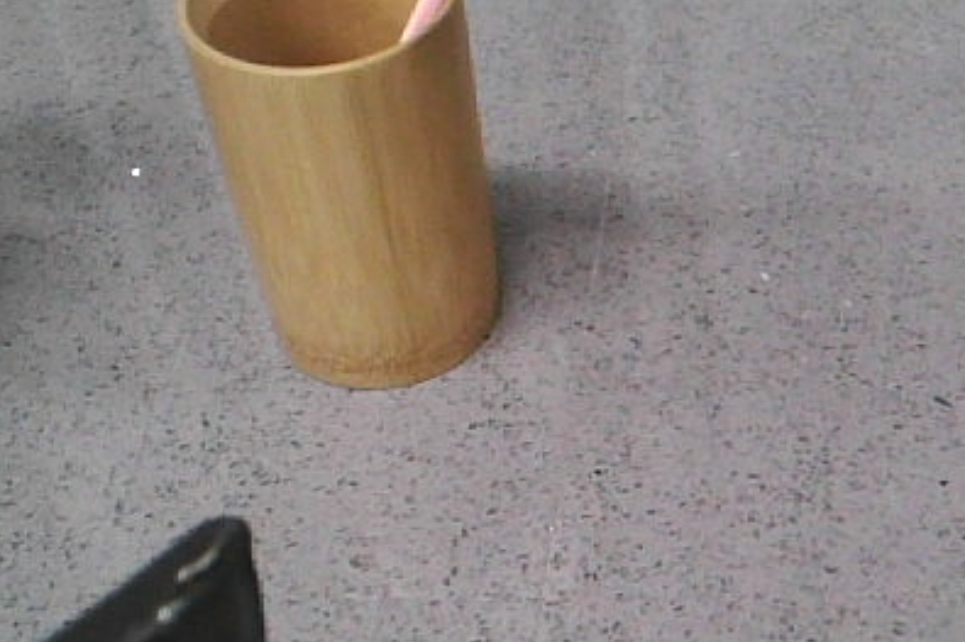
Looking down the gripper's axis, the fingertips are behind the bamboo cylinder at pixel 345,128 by 8.4in.
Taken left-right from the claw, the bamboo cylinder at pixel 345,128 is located 3.2in to the left.
